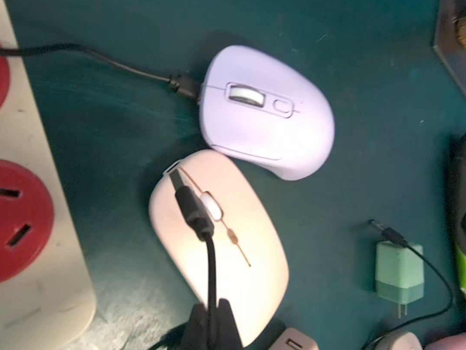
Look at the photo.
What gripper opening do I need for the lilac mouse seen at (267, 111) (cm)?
5.6 centimetres
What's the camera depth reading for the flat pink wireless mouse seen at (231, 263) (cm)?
14.5 centimetres
